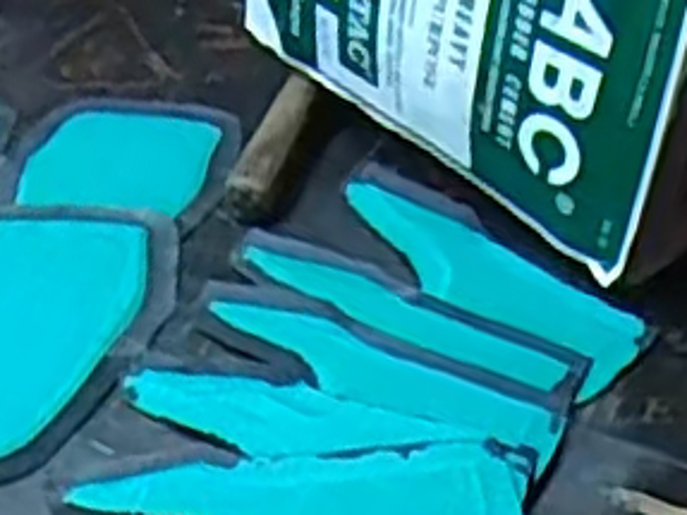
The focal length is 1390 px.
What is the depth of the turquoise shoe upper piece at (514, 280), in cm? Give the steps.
Endpoints: (348, 182), (618, 376)
Actual size ~ 13.8 cm
Apparent size = sqrt((618 - 348)**2 + (376 - 182)**2) = 332 px
Distance = focal length * actual size / apparent size = 1390 * 13.8 / 332 = 57.8 cm
